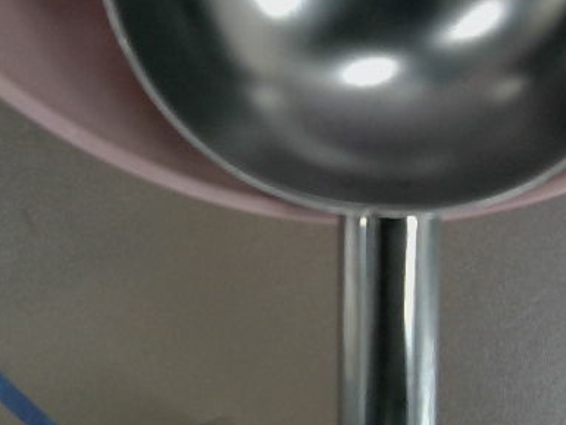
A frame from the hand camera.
depth of the spot at pixel (560, 240) - 257 mm.
the spot at pixel (452, 131) observed depth - 107 mm.
the spot at pixel (319, 74) distance to camera - 110 mm.
farther of the spot at pixel (50, 268) and the spot at pixel (357, 130) - The spot at pixel (50, 268).
the spot at pixel (357, 130) to the spot at pixel (381, 88) straight line - 8 mm.
